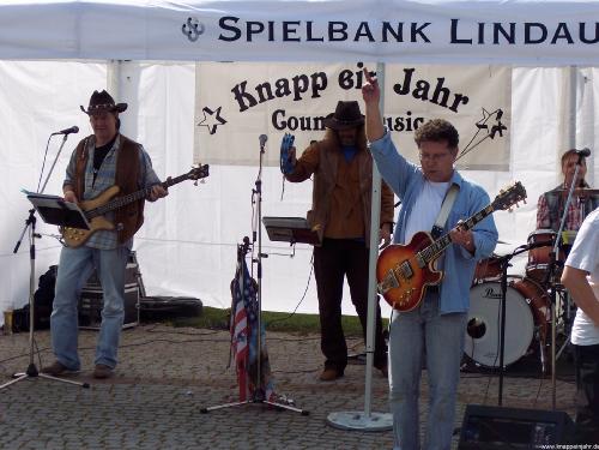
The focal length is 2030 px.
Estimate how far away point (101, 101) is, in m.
13.025
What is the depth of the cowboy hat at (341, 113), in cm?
1310.0
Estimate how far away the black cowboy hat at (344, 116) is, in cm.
1310.0
